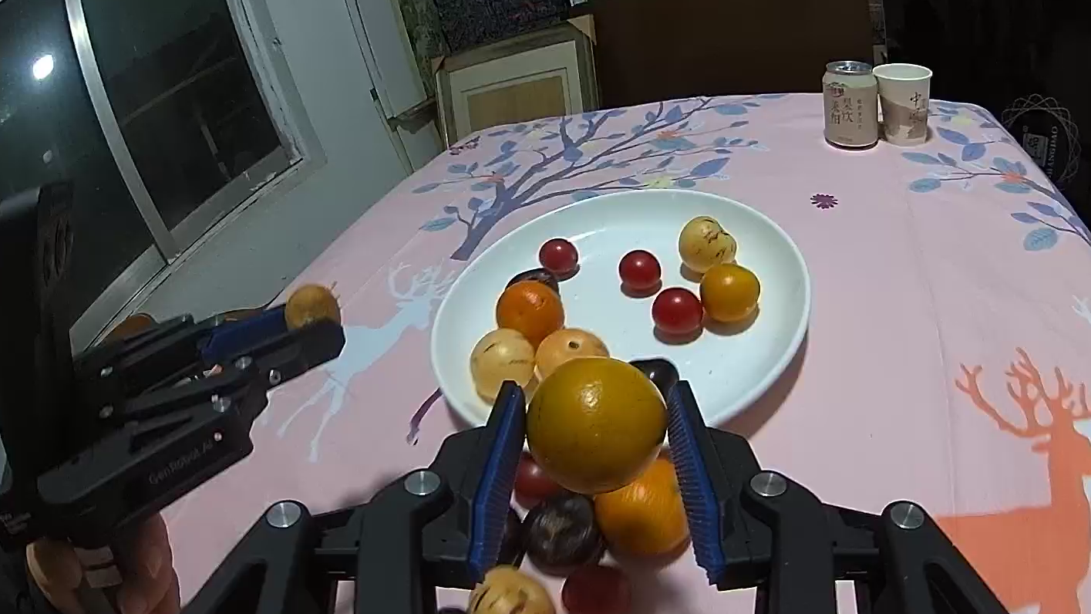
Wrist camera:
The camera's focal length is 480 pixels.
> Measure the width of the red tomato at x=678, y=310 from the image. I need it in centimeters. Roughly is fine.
3 centimeters
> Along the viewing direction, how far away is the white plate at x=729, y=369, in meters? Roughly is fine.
0.27 meters
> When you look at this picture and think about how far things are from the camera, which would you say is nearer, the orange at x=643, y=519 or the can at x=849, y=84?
the orange
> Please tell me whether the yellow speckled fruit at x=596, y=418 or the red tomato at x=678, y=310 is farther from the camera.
the red tomato
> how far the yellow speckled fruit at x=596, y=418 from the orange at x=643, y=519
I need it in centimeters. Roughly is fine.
10 centimeters
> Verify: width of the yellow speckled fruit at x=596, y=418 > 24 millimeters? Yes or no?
yes
